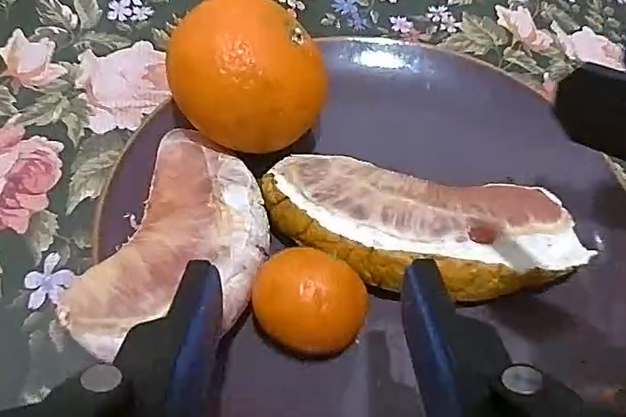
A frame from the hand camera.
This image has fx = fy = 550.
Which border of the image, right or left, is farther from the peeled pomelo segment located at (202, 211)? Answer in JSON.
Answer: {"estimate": "right"}
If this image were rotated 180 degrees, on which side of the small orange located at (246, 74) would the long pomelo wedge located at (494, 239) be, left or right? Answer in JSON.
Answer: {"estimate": "left"}
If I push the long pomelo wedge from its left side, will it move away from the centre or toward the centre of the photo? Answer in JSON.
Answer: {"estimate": "away from the centre"}
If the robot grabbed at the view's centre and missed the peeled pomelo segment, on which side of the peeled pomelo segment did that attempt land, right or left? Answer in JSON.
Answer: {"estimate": "right"}
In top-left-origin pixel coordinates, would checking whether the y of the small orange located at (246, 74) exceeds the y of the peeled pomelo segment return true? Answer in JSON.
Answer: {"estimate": "no"}
